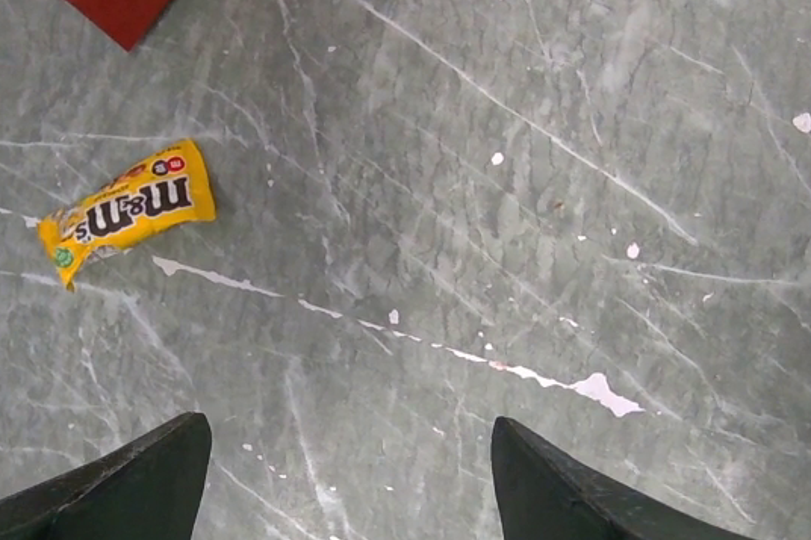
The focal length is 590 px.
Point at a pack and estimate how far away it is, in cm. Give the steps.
Location: (127, 214)
Endpoints: (47, 253), (208, 174)
Apparent span = √((208 - 47)² + (253 - 174)²) = 179 px
Actual span ≈ 12.5 cm
Distance = focal length · actual span / apparent span = 590 · 12.5 / 179 = 41.2 cm
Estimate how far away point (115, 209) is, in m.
0.38
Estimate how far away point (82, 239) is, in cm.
38.5
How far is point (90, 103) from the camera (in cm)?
42.3
